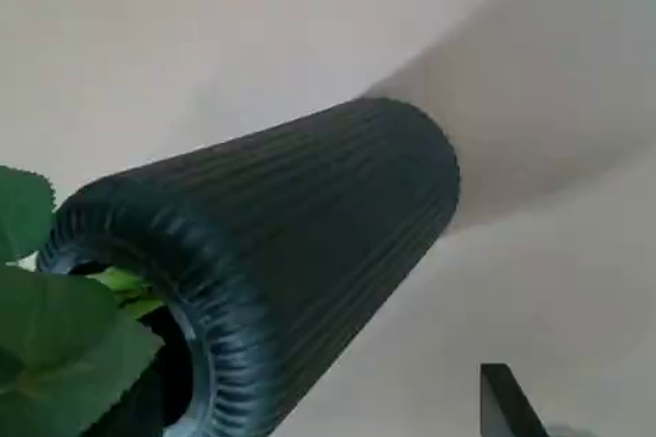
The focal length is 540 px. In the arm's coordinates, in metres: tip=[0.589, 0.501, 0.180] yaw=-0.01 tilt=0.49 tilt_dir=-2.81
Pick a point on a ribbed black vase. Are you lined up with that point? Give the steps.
Ribbed black vase: pixel (274, 238)
Going straight down, the gripper lands at: (325, 368)
Offset right in the picture ≈ -0.014 m
Offset up in the picture ≈ 0.038 m
Picture right, in the arm's axes = (cos(yaw), sin(yaw)) = (cos(-0.01), sin(-0.01)) = (1.000, -0.010)
Picture up, in the arm's axes = (-sin(yaw), cos(yaw)) = (0.010, 1.000)
Move = offset right × picture right + offset up × picture up = -0.014 × (1.000, -0.010) + 0.038 × (0.010, 1.000) = (-0.014, 0.038) m
New position = tip + move = (0.589, 0.501) + (-0.014, 0.038) = (0.575, 0.539) m
Distance to move = √((-0.014)² + 0.038²) = 0.040 m
Lined up (within 0.02 m)? 0.040 ≥ 0.02, so no
